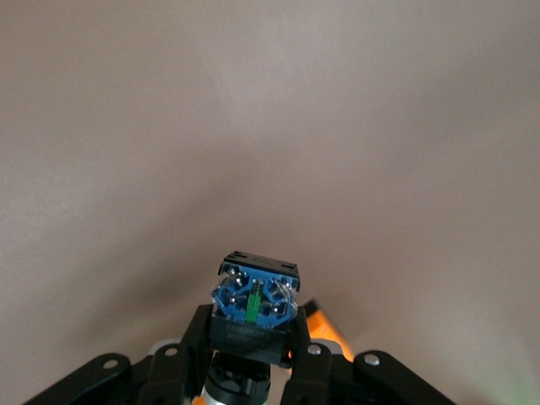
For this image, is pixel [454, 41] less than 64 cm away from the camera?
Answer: yep
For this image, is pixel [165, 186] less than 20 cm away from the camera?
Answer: nope
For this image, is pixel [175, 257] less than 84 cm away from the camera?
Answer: yep
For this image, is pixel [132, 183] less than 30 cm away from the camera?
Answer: nope
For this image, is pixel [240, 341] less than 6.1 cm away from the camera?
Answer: nope
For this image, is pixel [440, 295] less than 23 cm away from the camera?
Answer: nope
